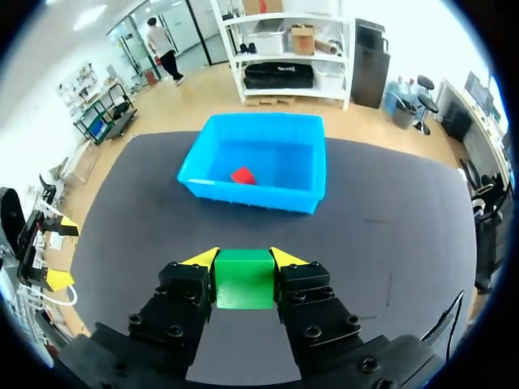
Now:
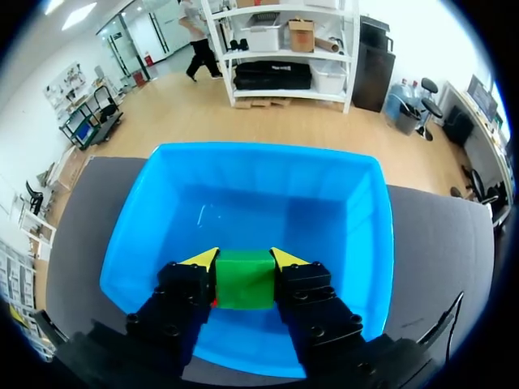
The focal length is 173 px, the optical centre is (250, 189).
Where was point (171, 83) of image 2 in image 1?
[182, 83]
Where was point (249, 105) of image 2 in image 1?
[258, 103]
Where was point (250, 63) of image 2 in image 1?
[258, 65]
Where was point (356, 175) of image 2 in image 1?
[314, 126]
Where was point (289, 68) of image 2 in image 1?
[293, 69]
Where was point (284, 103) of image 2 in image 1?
[289, 101]
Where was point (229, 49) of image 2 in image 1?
[239, 51]
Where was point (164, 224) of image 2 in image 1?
[212, 159]
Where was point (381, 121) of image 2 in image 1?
[379, 116]
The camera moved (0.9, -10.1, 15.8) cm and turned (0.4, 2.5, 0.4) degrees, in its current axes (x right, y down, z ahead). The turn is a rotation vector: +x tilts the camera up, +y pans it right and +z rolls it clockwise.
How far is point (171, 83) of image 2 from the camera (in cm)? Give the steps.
Same point in image 1: (182, 83)
Lens distortion: too large to triangulate
Depth by eye ≈ 231.6 cm
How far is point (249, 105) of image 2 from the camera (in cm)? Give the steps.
Same point in image 1: (258, 103)
Lens distortion: too large to triangulate
Depth by eye ≈ 147.5 cm
